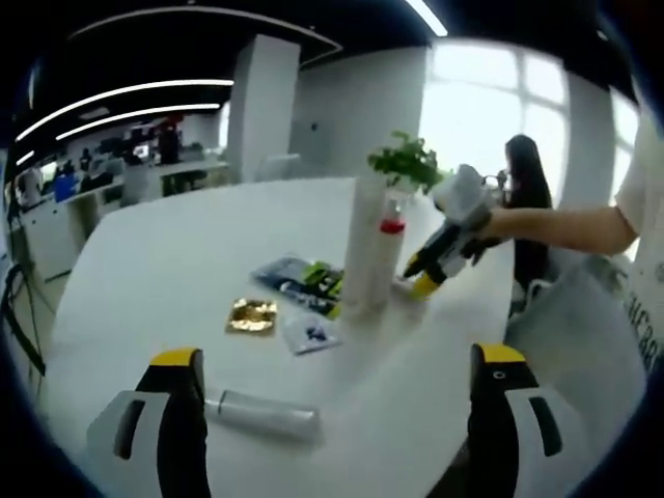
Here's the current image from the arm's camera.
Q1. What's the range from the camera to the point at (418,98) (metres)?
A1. Approx. 2.083 metres.

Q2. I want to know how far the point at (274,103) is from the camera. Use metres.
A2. Approx. 2.443 metres.

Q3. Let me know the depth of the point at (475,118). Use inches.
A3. Approx. 68.8 inches.

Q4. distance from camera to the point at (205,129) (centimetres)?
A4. Approx. 396.8 centimetres.

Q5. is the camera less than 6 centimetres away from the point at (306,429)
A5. No.

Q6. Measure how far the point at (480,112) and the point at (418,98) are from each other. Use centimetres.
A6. Approx. 78.2 centimetres.

